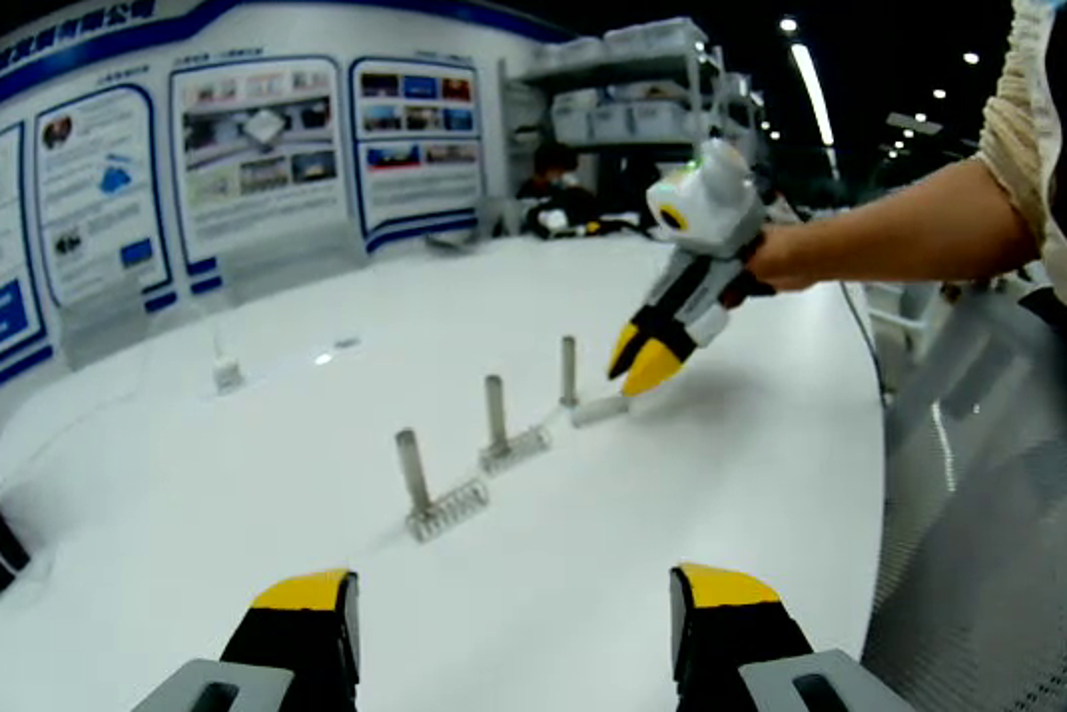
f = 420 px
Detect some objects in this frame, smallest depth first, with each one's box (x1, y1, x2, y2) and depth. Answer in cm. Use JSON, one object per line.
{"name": "metal rod", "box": [395, 429, 431, 515], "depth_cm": 22.6}
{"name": "metal spring", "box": [407, 479, 489, 540], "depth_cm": 25.3}
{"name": "metal rod", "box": [485, 375, 509, 455], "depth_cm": 27.5}
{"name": "metal spring", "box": [481, 427, 552, 475], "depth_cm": 30.8}
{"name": "small white box", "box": [213, 357, 243, 393], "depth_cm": 40.6}
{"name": "white storage bin", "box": [558, 36, 604, 68], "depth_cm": 205.9}
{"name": "white storage bin", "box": [632, 102, 690, 140], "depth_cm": 207.7}
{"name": "white storage bin", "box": [590, 104, 632, 142], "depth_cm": 226.0}
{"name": "white storage bin", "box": [527, 44, 560, 74], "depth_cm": 232.8}
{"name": "white storage bin", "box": [550, 88, 598, 112], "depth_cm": 238.8}
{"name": "white storage bin", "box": [550, 106, 592, 146], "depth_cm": 245.0}

